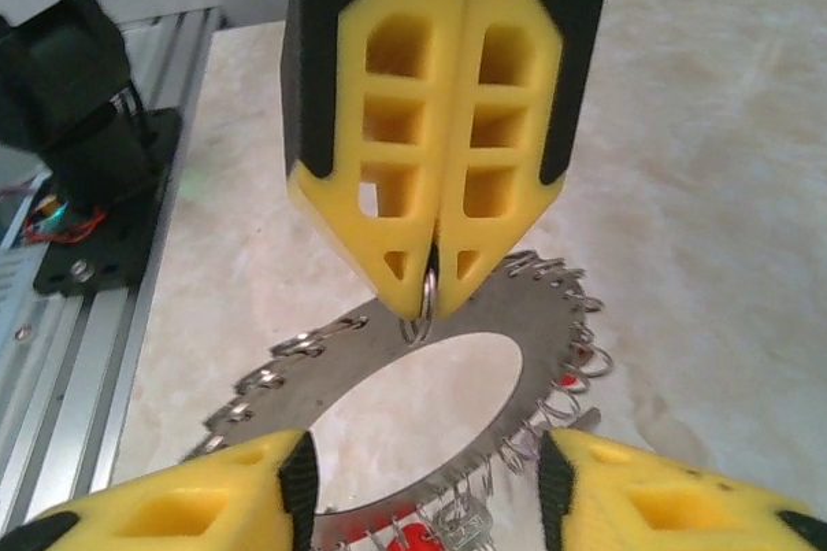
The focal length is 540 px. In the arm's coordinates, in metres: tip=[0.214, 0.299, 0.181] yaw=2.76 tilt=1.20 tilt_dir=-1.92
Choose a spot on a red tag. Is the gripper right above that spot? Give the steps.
Red tag: at (427, 548)
Spot straight below the gripper: below the picture
Offset right in the picture ≈ -0.014 m
Offset up in the picture ≈ 0.026 m
Picture right, in the arm's axes = (cos(yaw), sin(yaw)) = (cos(2.76), sin(2.76)) = (-0.928, 0.372)
Picture up, in the arm's axes = (-sin(yaw), cos(yaw)) = (-0.372, -0.928)
Move = offset right × picture right + offset up × picture up = -0.014 × (-0.928, 0.372) + 0.026 × (-0.372, -0.928) = (0.003, -0.029) m
Target = tip + move = (0.214, 0.299) + (0.003, -0.029) = (0.217, 0.270) m
Distance to move = √(0.003² + (-0.029)²) = 0.029 m
Lined up (within 0.02 m)? 0.029 ≥ 0.02, so no
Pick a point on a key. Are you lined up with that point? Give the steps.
Key: at (463, 521)
Spot straight below the gripper: below the picture
Offset right in the picture ≈ 0.003 m
Offset up in the picture ≈ 0.039 m
Picture right, in the arm's axes = (cos(yaw), sin(yaw)) = (cos(2.76), sin(2.76)) = (-0.928, 0.372)
Picture up, in the arm's axes = (-sin(yaw), cos(yaw)) = (-0.372, -0.928)
Move = offset right × picture right + offset up × picture up = 0.003 × (-0.928, 0.372) + 0.039 × (-0.372, -0.928) = (-0.017, -0.035) m
Target = tip + move = (0.214, 0.299) + (-0.017, -0.035) = (0.197, 0.264) m
Distance to move = √((-0.017)² + (-0.035)²) = 0.039 m
Lined up (within 0.02 m)? 0.039 ≥ 0.02, so no
